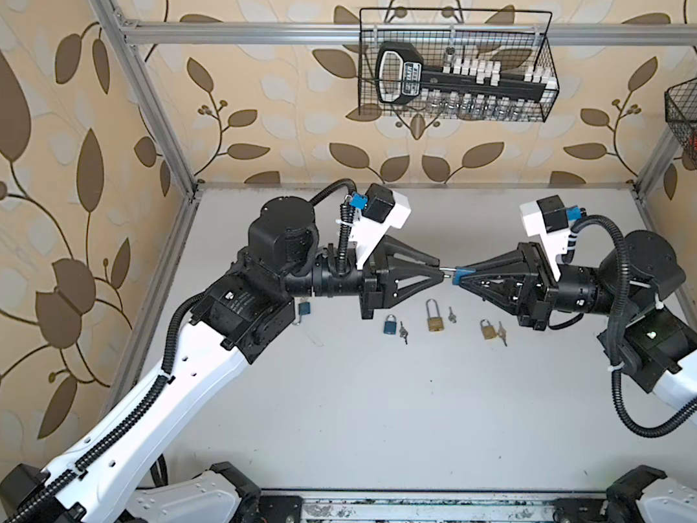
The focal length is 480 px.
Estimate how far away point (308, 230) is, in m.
0.489
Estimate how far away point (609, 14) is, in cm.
91.9
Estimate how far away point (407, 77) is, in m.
0.863
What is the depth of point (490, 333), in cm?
96.2
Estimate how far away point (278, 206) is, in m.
0.497
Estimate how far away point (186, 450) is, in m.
0.829
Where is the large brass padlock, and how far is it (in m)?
(435, 323), 0.972 m
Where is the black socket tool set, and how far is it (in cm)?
(463, 85), 84.7 cm
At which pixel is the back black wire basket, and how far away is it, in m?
(444, 65), 0.832 m
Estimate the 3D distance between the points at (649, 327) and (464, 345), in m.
0.452
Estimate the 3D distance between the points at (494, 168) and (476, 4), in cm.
42.7
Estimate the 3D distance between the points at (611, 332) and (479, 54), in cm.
66.0
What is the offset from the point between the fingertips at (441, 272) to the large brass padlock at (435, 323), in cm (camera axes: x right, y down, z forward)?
3.3, 13.5, 39.0
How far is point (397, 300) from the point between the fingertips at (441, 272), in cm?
6.6
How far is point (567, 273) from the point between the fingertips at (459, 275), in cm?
12.7
